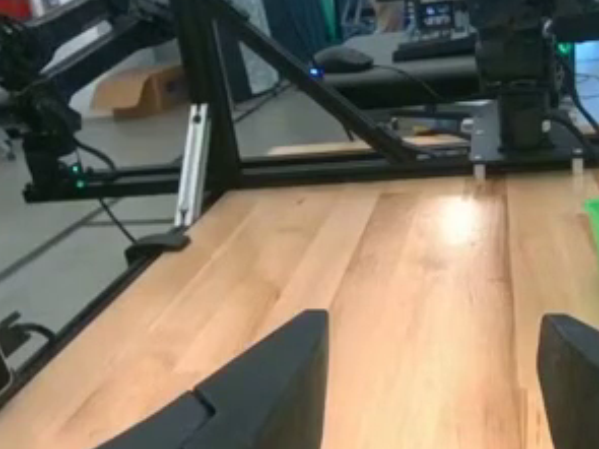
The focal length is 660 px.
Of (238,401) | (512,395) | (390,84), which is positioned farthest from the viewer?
(390,84)

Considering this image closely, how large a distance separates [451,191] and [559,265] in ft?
0.679

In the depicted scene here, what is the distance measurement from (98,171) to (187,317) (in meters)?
0.444

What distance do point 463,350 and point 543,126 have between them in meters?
0.380

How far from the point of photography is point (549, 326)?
0.321ft

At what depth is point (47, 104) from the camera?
84.4 cm

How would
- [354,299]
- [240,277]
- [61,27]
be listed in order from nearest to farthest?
[354,299] < [240,277] < [61,27]

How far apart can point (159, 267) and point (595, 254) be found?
0.389m

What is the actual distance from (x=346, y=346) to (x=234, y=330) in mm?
93

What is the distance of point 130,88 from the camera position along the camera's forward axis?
5709mm

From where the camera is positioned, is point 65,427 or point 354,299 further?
point 354,299

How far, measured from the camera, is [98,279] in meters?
0.687

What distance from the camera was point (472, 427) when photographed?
1.143ft

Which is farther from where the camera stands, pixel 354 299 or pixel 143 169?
pixel 143 169

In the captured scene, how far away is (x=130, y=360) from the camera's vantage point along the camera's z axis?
0.482 meters

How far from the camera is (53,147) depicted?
0.861 m

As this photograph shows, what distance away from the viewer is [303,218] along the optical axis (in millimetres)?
693

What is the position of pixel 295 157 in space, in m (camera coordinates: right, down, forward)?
(-0.003, -0.085, 0.845)

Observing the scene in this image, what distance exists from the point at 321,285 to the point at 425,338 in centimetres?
12.4

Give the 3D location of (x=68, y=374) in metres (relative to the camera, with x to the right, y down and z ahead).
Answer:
(-0.157, 0.104, 0.476)

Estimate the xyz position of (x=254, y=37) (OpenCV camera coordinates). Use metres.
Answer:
(-0.047, -0.208, 0.744)

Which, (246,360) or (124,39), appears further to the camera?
(124,39)

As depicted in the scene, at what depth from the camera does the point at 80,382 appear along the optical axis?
1.525 feet
